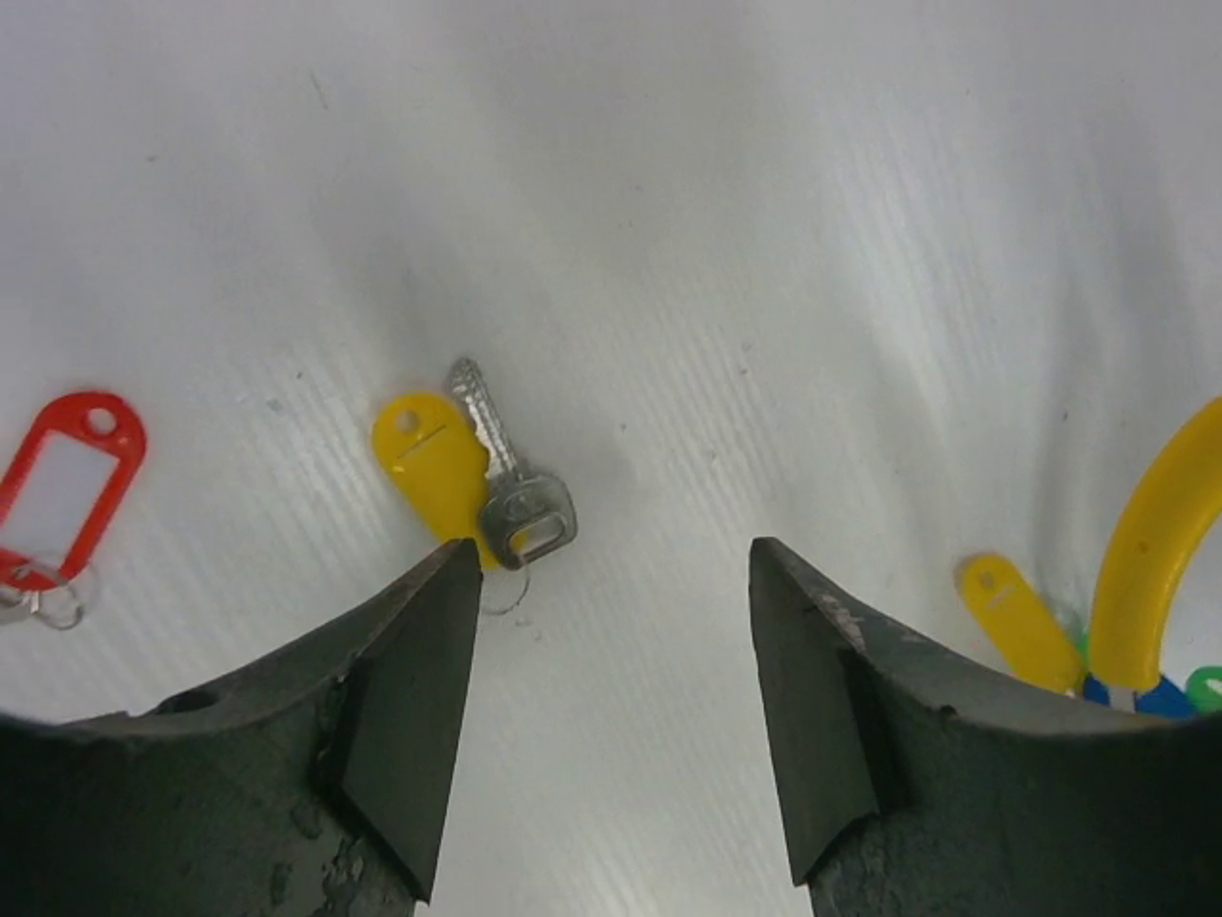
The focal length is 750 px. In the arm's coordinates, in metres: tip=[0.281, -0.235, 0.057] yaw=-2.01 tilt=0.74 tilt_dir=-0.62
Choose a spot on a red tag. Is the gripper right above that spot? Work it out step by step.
Red tag: pixel (73, 467)
Spot straight below the gripper: (585, 507)
Offset right in the image ~ -0.116 m
Offset up in the image ~ 0.015 m
Image right, in the arm's axes = (cos(yaw), sin(yaw)) = (cos(-2.01), sin(-2.01)) = (-0.425, -0.905)
Image up, in the arm's axes = (-sin(yaw), cos(yaw)) = (0.905, -0.425)
Move = offset right * image right + offset up * image up = -0.116 * (-0.425, -0.905) + 0.015 * (0.905, -0.425) = (0.063, 0.099) m
Target = tip + move = (0.281, -0.235) + (0.063, 0.099) = (0.344, -0.136) m
Distance to move = sqrt(0.063**2 + 0.099**2) = 0.117 m
Lined up (within 0.02 m)? 0.117 >= 0.02, so no
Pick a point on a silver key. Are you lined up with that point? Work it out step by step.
Silver key: pixel (527, 516)
Spot straight below the gripper: (585, 507)
Offset right in the image ~ -0.015 m
Offset up in the image ~ -0.001 m
Image right, in the arm's axes = (cos(yaw), sin(yaw)) = (cos(-2.01), sin(-2.01)) = (-0.425, -0.905)
Image up, in the arm's axes = (-sin(yaw), cos(yaw)) = (0.905, -0.425)
Move = offset right * image right + offset up * image up = -0.015 * (-0.425, -0.905) + (-0.001) * (0.905, -0.425) = (0.005, 0.014) m
Target = tip + move = (0.281, -0.235) + (0.005, 0.014) = (0.286, -0.221) m
Distance to move = sqrt(0.005**2 + 0.014**2) = 0.015 m
Lined up (within 0.02 m)? 0.015 < 0.02, so yes
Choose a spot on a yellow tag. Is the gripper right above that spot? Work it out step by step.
Yellow tag: pixel (426, 447)
Spot straight below the gripper: (585, 507)
Offset right in the image ~ -0.038 m
Offset up in the image ~ 0.017 m
Image right, in the arm's axes = (cos(yaw), sin(yaw)) = (cos(-2.01), sin(-2.01)) = (-0.425, -0.905)
Image up, in the arm's axes = (-sin(yaw), cos(yaw)) = (0.905, -0.425)
Move = offset right * image right + offset up * image up = -0.038 * (-0.425, -0.905) + 0.017 * (0.905, -0.425) = (0.032, 0.027) m
Target = tip + move = (0.281, -0.235) + (0.032, 0.027) = (0.313, -0.208) m
Distance to move = sqrt(0.032**2 + 0.027**2) = 0.042 m
Lined up (within 0.02 m)? 0.042 >= 0.02, so no
